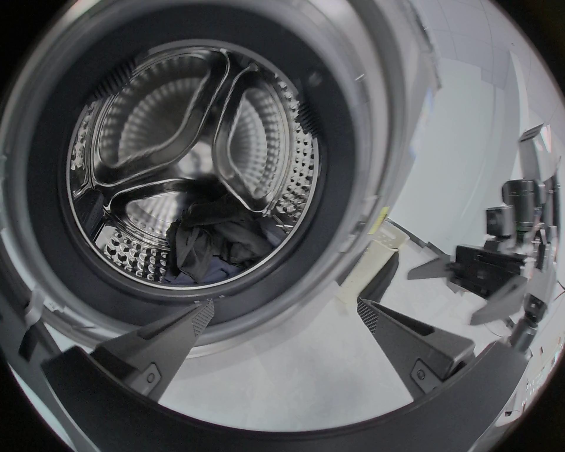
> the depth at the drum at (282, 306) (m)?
approximately 0.227 meters
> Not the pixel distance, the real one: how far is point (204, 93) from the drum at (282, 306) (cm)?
approximately 41.7 centimeters
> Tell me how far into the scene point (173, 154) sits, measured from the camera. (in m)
approximately 0.257 meters
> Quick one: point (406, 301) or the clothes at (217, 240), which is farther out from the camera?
point (406, 301)
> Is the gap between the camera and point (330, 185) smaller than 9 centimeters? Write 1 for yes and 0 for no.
0
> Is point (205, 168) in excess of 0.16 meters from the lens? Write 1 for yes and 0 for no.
1
